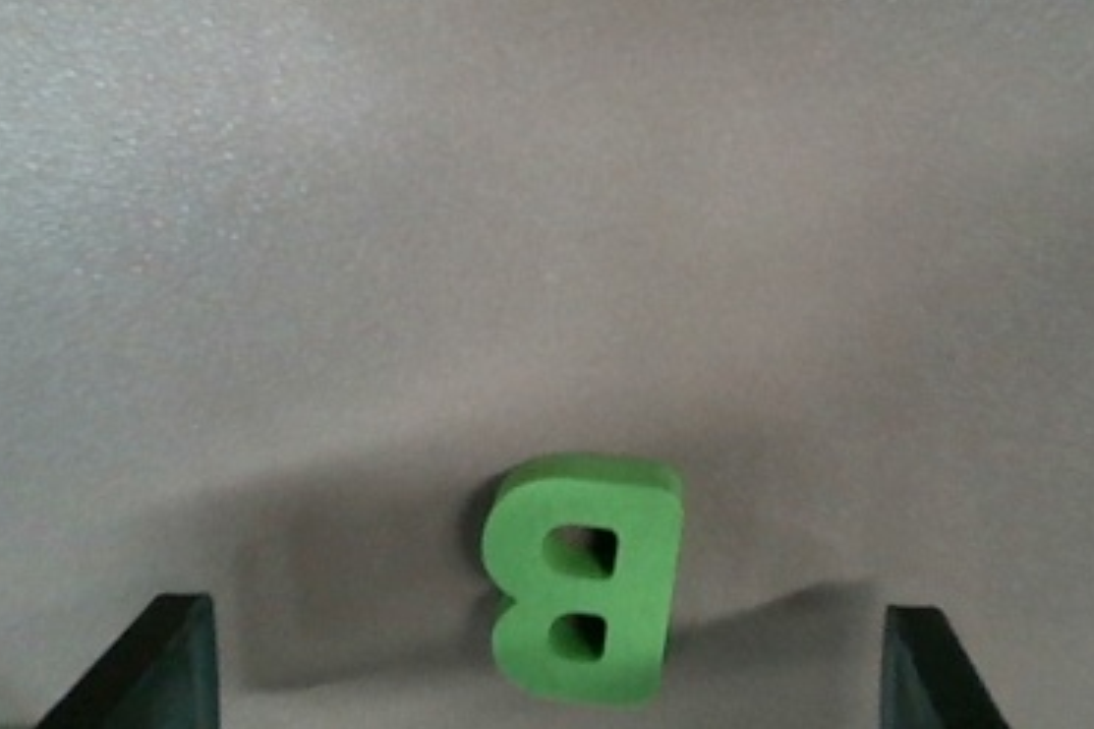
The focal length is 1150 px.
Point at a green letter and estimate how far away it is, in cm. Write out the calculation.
Location: (585, 526)
Edges: (560, 697), (592, 457)
Size in the image = √((592 - 560)² + (697 - 457)²) = 242 px
Physical size ≈ 3.2 cm
Depth = focal length · physical size / size in the image = 1150 · 3.2 / 242 = 15.2 cm
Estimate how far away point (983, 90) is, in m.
0.143
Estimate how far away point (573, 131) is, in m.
0.144
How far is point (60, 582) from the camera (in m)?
0.155
